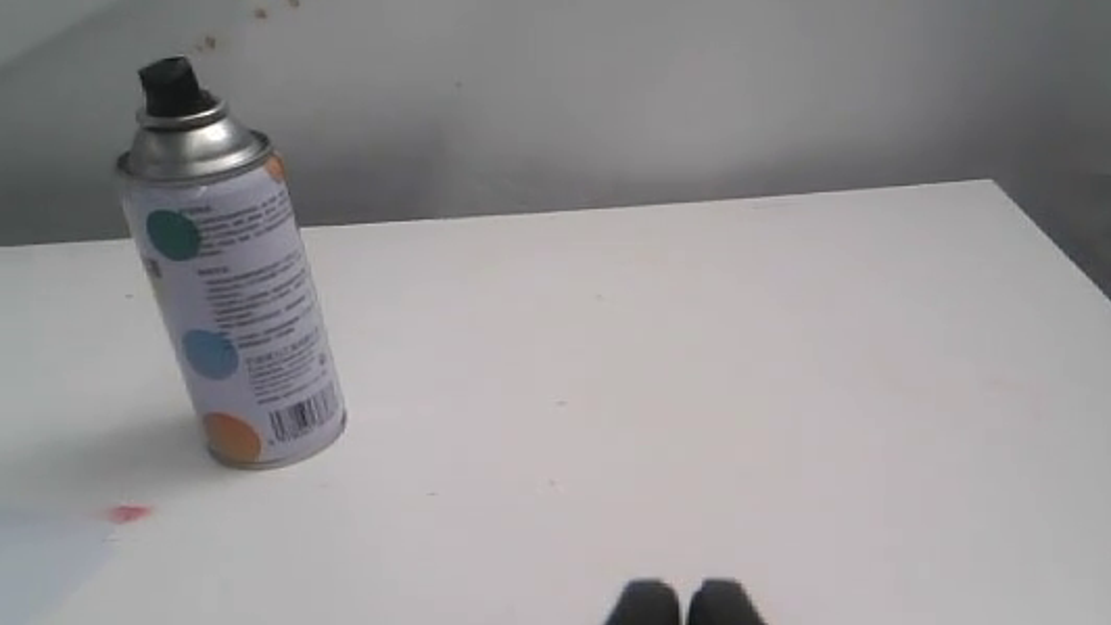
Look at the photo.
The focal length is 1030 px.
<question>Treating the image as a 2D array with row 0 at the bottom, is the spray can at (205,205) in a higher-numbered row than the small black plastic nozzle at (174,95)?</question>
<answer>no</answer>
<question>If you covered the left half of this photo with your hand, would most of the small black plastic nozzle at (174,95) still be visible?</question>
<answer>no</answer>
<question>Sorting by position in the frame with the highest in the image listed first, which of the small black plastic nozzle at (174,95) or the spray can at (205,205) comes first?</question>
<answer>the small black plastic nozzle</answer>
